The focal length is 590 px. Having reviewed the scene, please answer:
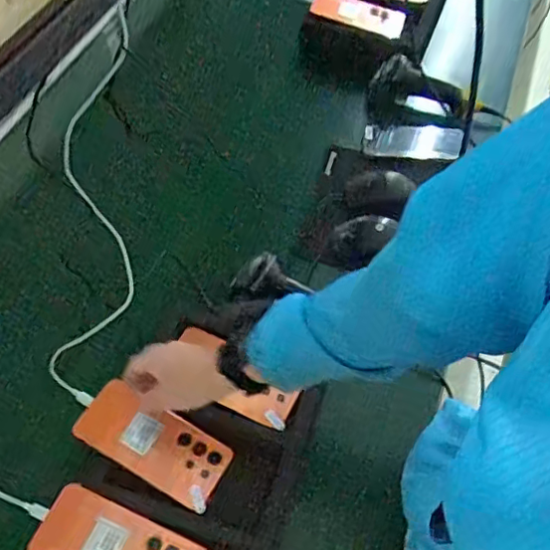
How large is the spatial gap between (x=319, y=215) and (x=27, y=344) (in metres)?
0.426

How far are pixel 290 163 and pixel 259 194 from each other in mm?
69

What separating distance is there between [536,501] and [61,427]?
20.23 inches

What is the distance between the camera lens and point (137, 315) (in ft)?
2.516

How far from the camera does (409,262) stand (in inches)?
17.05

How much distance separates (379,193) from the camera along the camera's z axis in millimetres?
901

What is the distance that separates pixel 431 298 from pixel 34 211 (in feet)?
1.429

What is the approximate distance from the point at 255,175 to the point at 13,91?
473mm

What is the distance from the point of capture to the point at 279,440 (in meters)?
0.681

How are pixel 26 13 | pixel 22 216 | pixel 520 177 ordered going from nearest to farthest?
pixel 520 177 < pixel 26 13 < pixel 22 216

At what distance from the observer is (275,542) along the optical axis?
2.072 feet

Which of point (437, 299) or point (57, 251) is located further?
point (57, 251)

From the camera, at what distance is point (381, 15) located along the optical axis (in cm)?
106.9

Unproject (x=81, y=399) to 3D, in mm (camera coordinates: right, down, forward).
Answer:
(-224, 144, 694)

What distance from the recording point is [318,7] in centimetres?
104.6

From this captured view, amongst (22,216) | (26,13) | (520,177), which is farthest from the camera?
(22,216)

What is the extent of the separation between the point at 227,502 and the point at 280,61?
673 mm

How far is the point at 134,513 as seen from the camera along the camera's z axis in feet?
2.067

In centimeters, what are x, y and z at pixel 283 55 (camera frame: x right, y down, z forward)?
(1.5, -35.2, 95.1)

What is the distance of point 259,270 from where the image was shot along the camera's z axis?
763mm

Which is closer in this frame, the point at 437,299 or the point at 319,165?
the point at 437,299

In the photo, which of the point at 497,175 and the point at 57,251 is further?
the point at 57,251

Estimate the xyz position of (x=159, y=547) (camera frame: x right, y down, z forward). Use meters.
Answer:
(-0.119, 0.282, 0.617)
